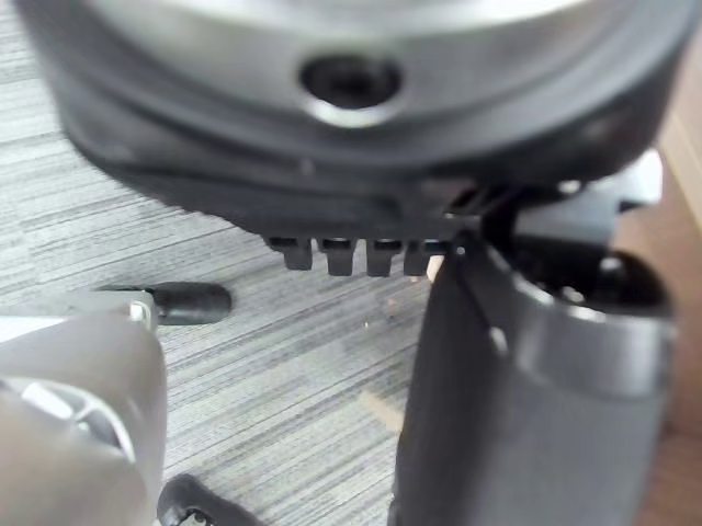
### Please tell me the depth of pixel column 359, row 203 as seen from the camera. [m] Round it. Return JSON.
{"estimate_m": 0.06}

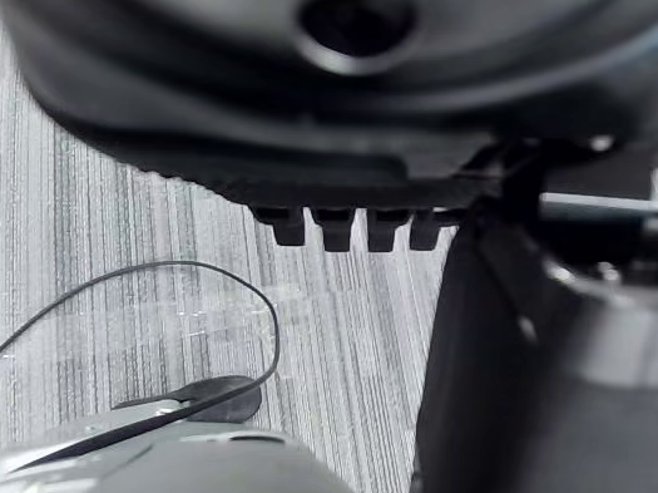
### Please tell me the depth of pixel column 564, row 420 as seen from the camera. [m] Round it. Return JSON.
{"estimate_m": 0.04}

